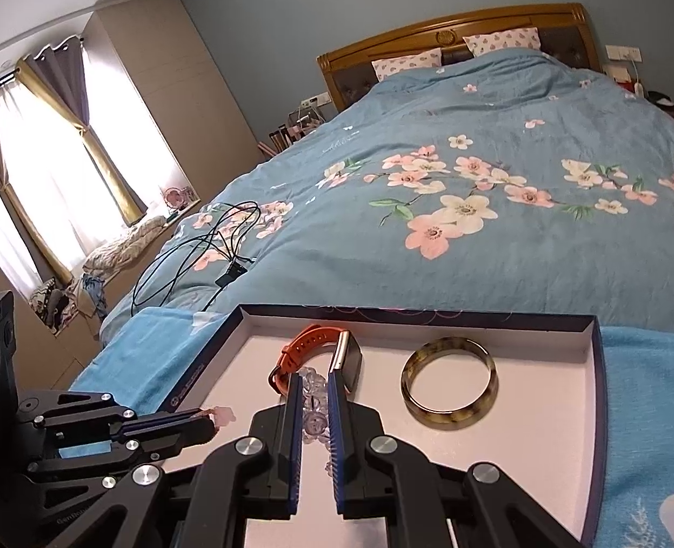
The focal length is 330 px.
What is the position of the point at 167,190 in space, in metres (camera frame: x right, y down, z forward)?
(-1.345, -0.697, 2.374)

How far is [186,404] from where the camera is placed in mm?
250

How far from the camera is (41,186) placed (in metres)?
1.580

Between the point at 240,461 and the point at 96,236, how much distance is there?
2651 mm

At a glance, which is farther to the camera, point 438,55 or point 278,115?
point 278,115

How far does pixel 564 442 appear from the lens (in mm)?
133

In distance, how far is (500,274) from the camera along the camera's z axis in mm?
351

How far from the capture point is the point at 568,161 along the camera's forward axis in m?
0.555

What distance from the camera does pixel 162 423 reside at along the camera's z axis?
0.500 ft

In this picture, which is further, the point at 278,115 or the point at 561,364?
the point at 278,115

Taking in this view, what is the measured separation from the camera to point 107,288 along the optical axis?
1763 mm

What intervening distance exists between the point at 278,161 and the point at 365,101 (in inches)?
26.61

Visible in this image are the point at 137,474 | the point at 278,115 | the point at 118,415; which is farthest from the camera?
the point at 278,115

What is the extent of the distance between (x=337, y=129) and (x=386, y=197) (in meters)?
1.043

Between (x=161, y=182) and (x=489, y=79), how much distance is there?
2414 mm

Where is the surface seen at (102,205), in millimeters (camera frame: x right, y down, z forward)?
(-1765, -567, 2035)

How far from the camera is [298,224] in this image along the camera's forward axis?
0.599 metres
